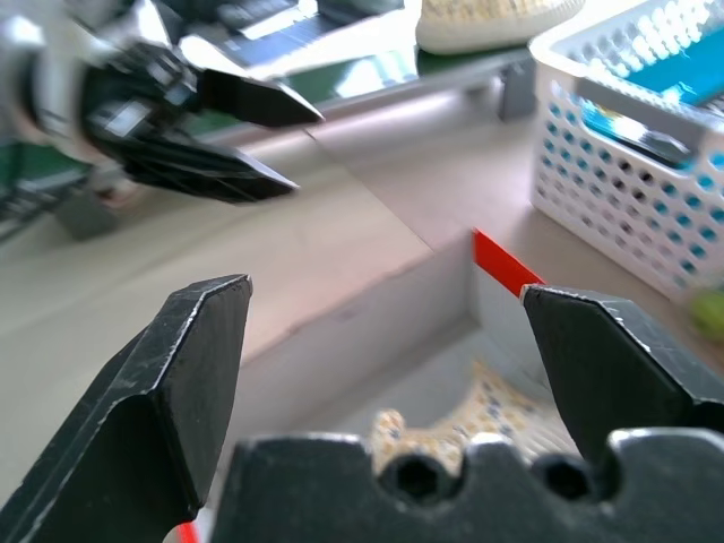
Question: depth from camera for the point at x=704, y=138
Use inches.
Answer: Approx. 8.4 in

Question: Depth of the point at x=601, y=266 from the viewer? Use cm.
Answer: Approx. 32.0 cm

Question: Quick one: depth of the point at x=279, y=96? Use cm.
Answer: Approx. 24.9 cm

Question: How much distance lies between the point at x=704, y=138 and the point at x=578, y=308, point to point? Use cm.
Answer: Approx. 19.9 cm

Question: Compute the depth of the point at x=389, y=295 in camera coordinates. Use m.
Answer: Approx. 0.250 m

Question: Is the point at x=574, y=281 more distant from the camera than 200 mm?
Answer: Yes

